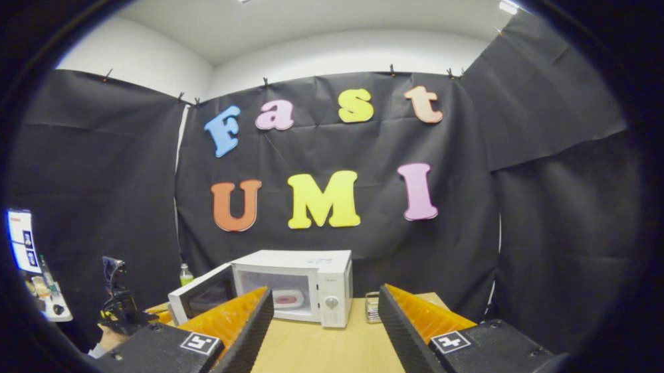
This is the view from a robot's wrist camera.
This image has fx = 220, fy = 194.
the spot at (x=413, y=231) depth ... 93.7 cm
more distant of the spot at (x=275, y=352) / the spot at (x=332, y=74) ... The spot at (x=332, y=74)
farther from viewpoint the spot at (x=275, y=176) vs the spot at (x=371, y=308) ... The spot at (x=275, y=176)
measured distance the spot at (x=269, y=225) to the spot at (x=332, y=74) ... 109.0 cm
